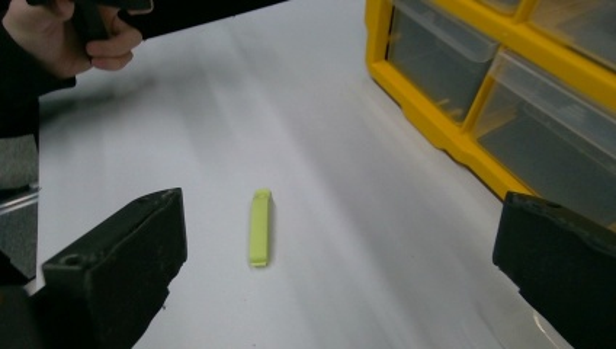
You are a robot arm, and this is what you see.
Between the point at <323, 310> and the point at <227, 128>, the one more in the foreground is the point at <323, 310>.
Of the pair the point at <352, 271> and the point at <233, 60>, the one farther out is the point at <233, 60>.
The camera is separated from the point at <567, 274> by sixty-two millimetres.
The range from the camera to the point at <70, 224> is two hundred sixty-six millimetres.
